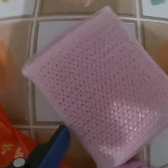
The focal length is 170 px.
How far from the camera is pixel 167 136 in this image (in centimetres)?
13.7

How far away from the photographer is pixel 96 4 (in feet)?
0.482

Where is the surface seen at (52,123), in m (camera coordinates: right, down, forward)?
(-0.027, 0.032, 0.138)

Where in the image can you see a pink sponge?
[106, 88]

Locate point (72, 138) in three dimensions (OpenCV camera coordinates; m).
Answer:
(-0.011, 0.045, 0.138)

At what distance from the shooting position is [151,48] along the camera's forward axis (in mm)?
143

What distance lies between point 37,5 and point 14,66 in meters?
0.060

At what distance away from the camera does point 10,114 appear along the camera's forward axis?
5.46 inches

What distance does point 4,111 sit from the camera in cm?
13.9

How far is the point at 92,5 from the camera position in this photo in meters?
0.147

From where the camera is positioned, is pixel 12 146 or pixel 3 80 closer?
pixel 12 146

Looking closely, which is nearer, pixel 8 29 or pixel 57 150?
pixel 57 150

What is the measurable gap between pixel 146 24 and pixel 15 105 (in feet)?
0.455

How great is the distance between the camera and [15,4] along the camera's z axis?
0.483 feet

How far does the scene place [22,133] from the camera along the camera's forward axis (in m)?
0.127

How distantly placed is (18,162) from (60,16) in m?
0.121

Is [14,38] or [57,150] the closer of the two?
[57,150]

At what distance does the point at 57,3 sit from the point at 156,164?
176 millimetres
